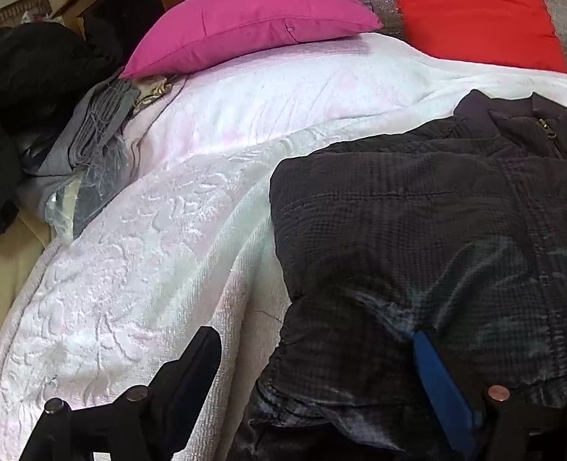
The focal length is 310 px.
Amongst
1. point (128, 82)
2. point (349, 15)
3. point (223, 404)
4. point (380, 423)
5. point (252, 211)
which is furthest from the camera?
point (128, 82)

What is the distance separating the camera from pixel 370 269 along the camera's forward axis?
134 mm

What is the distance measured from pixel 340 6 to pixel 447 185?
1.058ft

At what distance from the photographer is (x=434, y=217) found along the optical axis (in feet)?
0.473

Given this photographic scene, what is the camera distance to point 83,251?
345 mm

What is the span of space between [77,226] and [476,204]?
47.5 centimetres

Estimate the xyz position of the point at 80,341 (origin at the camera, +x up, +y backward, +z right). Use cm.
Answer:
(-9.8, -23.0, -19.1)

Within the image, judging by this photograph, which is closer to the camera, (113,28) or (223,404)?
(223,404)

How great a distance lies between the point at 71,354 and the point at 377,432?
0.270 m

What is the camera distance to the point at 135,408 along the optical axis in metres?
0.066

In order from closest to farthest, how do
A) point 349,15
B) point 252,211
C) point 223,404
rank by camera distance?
point 223,404 → point 252,211 → point 349,15

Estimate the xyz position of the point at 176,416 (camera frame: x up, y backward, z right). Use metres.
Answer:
(-0.050, -0.071, -0.031)

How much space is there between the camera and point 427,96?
0.362 metres

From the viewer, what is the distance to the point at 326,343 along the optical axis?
116mm

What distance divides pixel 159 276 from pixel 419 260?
0.203 m

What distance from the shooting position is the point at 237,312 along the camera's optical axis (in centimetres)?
18.3

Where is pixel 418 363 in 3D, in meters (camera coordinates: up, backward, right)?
(-0.049, -0.098, 0.049)

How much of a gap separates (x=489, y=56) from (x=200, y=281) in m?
0.640

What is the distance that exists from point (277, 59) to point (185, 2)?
0.209 metres

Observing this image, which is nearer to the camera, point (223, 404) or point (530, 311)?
point (530, 311)

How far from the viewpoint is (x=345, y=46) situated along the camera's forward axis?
1.281 feet

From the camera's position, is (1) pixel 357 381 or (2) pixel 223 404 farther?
(2) pixel 223 404

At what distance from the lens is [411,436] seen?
3.58 inches
